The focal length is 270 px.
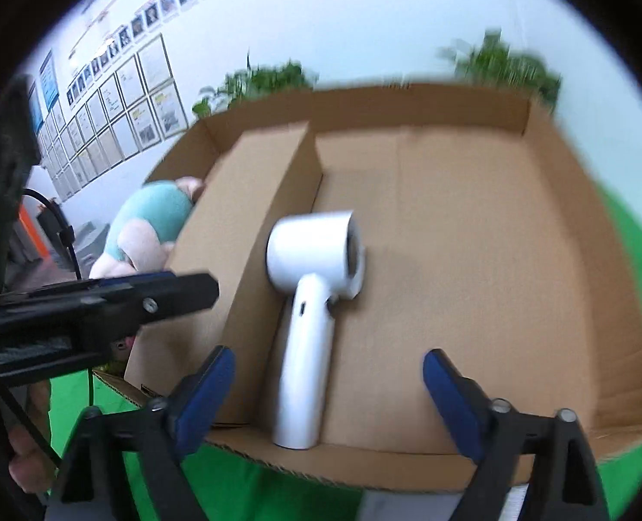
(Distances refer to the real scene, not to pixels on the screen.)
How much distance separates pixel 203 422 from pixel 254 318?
10.5 cm

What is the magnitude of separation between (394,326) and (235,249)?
0.123m

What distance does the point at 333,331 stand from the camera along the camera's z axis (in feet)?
0.609

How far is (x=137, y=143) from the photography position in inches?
54.13

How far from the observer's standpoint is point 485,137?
10.14 inches

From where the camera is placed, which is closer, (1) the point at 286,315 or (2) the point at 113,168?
(1) the point at 286,315

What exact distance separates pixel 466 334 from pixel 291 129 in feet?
0.822

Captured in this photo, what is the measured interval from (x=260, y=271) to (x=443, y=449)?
166mm

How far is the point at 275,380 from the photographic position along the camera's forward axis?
6.95 inches

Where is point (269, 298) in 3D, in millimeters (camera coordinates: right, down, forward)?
(-38, 28, 191)

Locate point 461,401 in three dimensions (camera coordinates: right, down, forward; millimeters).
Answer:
(45, 44, 68)

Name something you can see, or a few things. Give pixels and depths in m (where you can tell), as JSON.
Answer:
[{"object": "white hair dryer", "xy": [313, 253], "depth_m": 0.174}, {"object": "open cardboard box", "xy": [585, 244]}, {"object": "tall cardboard divider", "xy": [240, 201], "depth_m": 0.208}]

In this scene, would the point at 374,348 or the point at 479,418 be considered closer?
the point at 479,418

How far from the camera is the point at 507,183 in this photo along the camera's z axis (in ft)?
0.706

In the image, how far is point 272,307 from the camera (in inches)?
7.61

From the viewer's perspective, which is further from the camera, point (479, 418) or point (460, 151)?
point (460, 151)

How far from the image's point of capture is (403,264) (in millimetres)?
206

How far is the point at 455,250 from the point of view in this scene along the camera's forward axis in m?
0.200
